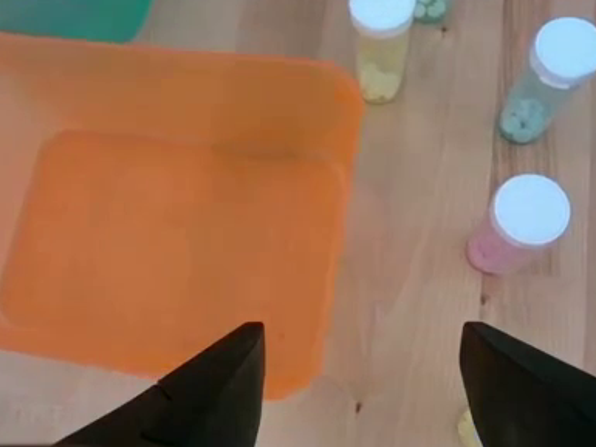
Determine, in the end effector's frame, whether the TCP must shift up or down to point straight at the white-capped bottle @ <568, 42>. Up
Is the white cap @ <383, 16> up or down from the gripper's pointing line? Up
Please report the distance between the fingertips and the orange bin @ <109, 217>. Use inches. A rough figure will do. 8 in
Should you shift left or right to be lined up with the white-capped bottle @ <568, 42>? Right
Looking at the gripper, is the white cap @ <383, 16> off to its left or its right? Right
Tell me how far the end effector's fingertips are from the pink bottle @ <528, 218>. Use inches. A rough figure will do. 4 in
